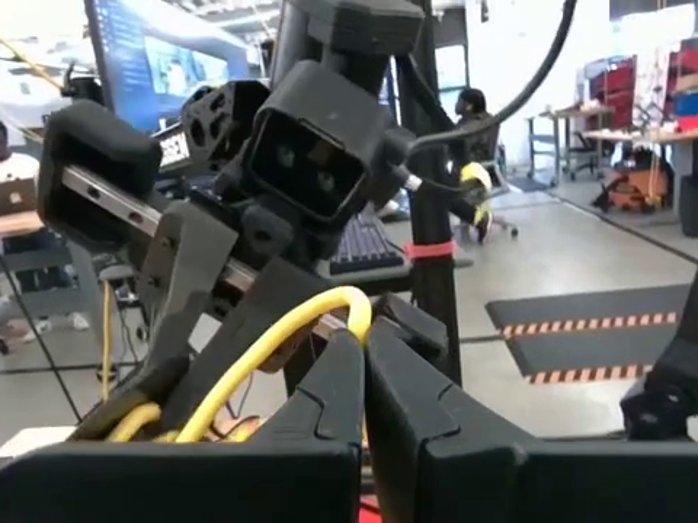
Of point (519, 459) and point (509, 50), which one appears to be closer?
point (519, 459)

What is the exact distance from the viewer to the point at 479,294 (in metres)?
3.125

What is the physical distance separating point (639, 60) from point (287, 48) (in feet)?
17.595

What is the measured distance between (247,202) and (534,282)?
10.677ft

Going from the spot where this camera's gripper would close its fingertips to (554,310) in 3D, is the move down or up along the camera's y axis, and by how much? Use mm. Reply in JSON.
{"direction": "down", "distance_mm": 257}

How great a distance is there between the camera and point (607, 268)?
3.249 metres

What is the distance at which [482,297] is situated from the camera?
3.065 metres

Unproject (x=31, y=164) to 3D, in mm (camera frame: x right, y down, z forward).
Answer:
(-2101, -640, 2980)

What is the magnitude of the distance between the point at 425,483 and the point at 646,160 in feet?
16.923

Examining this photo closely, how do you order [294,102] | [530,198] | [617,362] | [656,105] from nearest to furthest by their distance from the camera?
1. [294,102]
2. [617,362]
3. [656,105]
4. [530,198]

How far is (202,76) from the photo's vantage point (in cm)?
112.8

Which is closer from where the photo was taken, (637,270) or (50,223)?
(50,223)

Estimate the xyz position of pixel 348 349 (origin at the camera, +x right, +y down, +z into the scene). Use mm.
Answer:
(0, 16, 88)

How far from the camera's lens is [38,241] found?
2774 mm

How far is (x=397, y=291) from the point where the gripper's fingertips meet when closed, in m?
0.879

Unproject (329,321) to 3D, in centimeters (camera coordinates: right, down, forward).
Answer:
(-0.8, 2.5, 19.3)

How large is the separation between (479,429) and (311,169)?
0.467 ft

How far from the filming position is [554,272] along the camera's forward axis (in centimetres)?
330.6

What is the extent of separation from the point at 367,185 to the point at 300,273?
0.044 meters

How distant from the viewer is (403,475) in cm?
7.0

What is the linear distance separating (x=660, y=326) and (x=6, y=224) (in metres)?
3.468

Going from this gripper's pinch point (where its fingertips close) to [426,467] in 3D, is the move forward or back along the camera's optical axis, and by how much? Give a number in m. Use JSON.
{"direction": "back", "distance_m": 0.050}

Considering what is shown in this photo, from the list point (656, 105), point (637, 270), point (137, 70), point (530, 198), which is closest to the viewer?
point (137, 70)

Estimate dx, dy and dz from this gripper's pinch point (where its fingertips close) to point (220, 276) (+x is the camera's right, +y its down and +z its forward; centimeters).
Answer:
(-5.4, -1.4, 7.0)

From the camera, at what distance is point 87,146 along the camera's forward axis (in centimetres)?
17.5

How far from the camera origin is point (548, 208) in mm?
5100

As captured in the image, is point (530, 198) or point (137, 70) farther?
point (530, 198)
